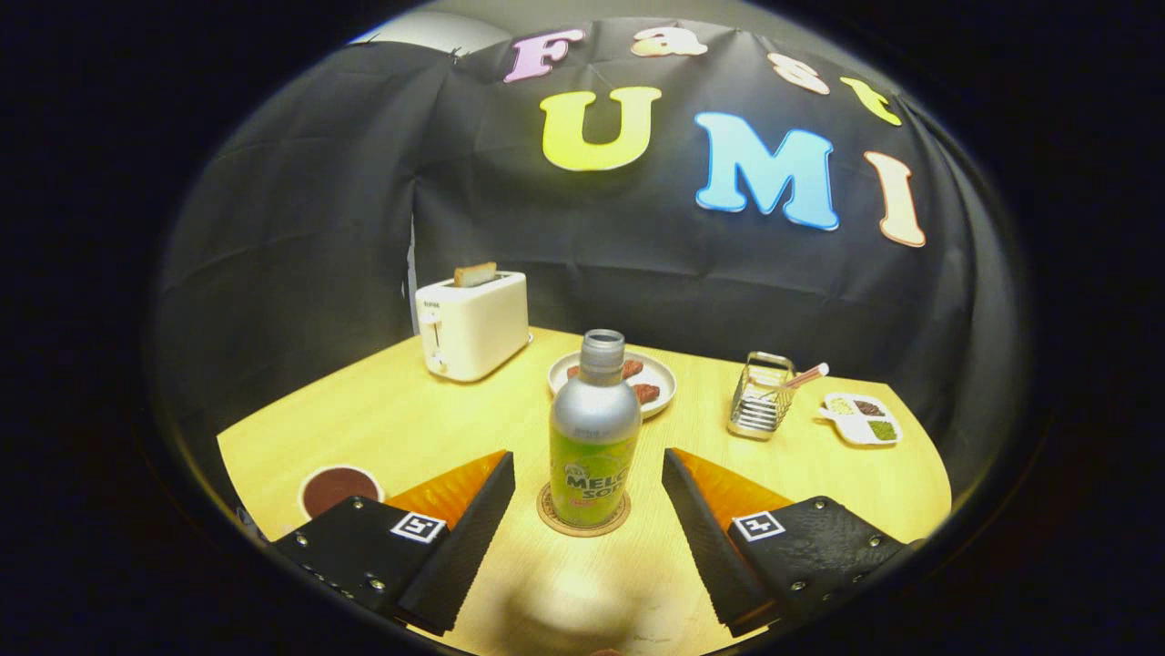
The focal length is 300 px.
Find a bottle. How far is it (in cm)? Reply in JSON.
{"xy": [593, 431], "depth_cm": 16.0}
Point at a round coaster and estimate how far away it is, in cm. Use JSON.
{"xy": [582, 531], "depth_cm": 21.2}
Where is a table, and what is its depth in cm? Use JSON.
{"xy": [410, 419], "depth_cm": 34.8}
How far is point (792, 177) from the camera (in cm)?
43.1
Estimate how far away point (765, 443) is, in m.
0.33
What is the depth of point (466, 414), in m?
0.38
